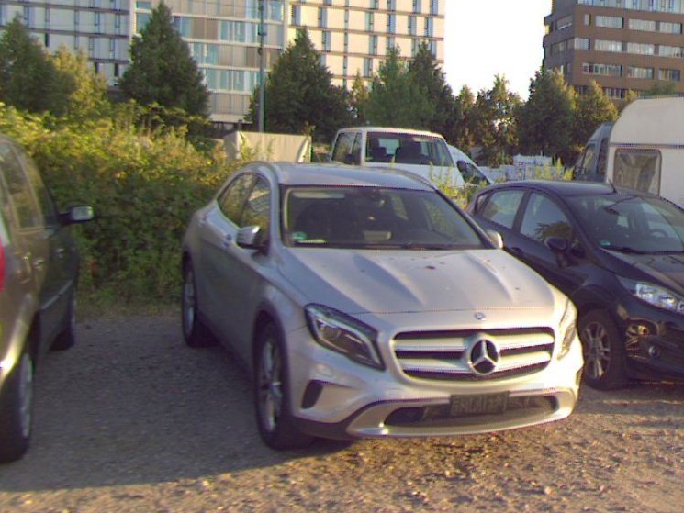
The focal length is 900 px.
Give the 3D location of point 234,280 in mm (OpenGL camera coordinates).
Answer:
(-610, -132, -5634)

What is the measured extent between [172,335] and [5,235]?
3.30 metres

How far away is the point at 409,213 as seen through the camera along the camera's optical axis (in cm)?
711

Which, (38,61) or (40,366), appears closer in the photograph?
(40,366)

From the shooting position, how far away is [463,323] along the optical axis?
463cm

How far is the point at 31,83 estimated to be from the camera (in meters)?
67.7

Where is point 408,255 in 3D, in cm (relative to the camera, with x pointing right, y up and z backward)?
(40, 1, -540)

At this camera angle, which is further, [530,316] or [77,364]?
[77,364]

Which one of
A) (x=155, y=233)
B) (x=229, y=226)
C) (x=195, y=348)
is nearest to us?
(x=229, y=226)

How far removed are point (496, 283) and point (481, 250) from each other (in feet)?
2.41

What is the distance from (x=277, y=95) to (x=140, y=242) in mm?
60208

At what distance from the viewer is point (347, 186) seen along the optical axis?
20.9 feet

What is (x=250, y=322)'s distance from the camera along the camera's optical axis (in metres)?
5.41

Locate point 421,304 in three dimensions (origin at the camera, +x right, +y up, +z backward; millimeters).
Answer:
(417, -233, -4646)

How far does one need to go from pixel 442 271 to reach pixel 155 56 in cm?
6550

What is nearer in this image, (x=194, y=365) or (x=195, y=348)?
(x=194, y=365)

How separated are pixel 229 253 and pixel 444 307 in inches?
68.8

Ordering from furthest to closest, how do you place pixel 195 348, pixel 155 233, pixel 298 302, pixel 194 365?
pixel 155 233 > pixel 195 348 > pixel 194 365 > pixel 298 302

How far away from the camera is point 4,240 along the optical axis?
4.91 metres

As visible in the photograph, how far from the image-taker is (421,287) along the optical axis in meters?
4.82

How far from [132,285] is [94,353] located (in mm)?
2371

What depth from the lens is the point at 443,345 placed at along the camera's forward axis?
456cm

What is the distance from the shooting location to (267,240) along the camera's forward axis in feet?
18.5
